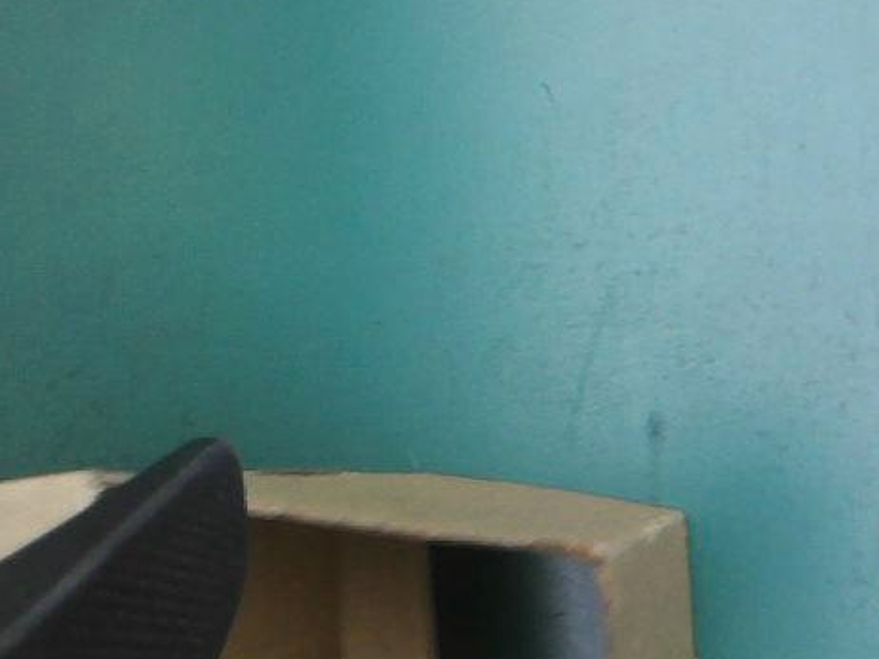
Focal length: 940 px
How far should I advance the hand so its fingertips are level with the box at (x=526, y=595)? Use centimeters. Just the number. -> 17.8
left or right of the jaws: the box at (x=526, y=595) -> left
